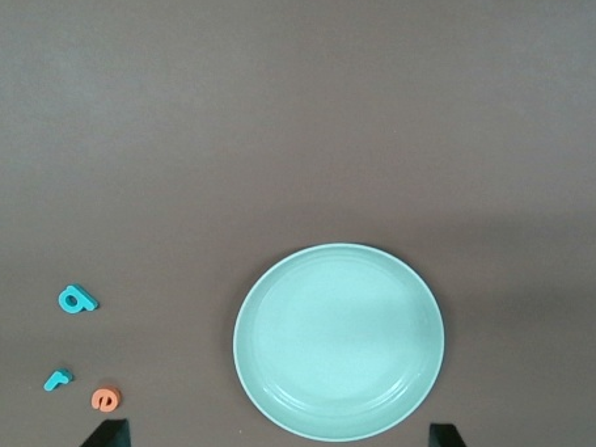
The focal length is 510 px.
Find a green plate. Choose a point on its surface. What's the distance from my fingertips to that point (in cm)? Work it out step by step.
Where the fingertips would meet: pixel (284, 434), depth ≈ 16.4 cm
Green plate: pixel (338, 340), depth ≈ 49.6 cm
Forward = object depth - fingertip depth = 49.6 - 16.4 = 33.2 cm
Right of the fingertips ≈ 3.1 cm
Down from the fingertips ≈ 2.8 cm
Distance = √(forward² + right² + down²) = √(33.2² + 3.1² + 2.8²) = 33.5 cm
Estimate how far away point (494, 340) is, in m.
0.502
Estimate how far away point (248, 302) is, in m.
0.467
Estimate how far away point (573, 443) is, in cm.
52.6
